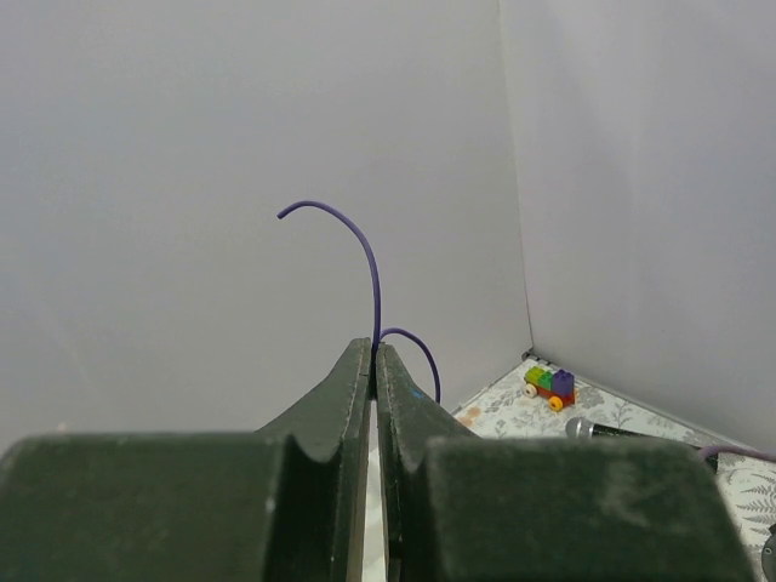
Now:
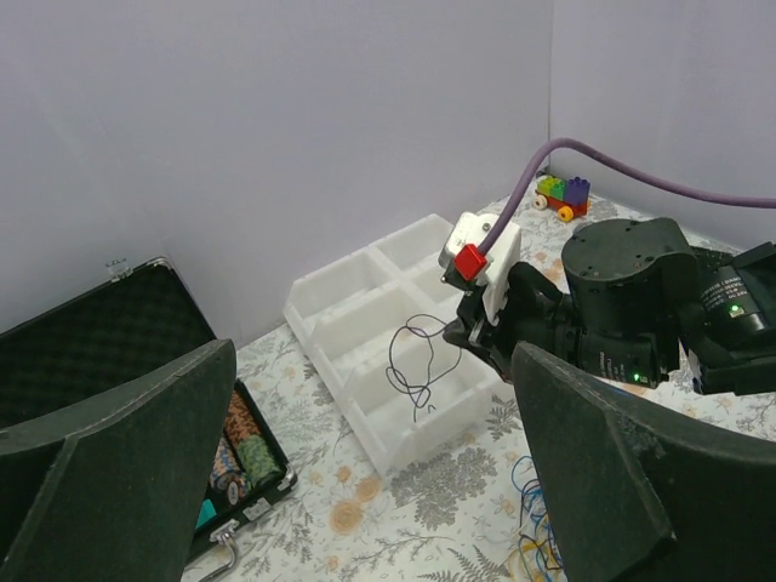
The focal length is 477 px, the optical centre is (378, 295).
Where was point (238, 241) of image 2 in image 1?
hidden
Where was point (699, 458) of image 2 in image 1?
on the gripper
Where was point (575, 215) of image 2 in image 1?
[564, 404]
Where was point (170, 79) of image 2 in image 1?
[195, 334]
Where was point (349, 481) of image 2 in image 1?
out of view
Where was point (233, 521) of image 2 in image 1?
out of view
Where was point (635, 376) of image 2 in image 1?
out of view
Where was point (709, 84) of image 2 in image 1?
[664, 297]
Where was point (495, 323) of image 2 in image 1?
out of view
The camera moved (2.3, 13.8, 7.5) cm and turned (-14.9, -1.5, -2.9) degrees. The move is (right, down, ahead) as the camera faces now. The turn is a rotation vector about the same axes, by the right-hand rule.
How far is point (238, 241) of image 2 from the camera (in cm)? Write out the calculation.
Match in image 1: hidden, so can't triangulate
Estimated depth ≈ 74.5 cm
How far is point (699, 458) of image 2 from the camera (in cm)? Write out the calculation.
Match in image 1: it moves with the camera, so can't triangulate
Estimated depth ≈ 6.4 cm
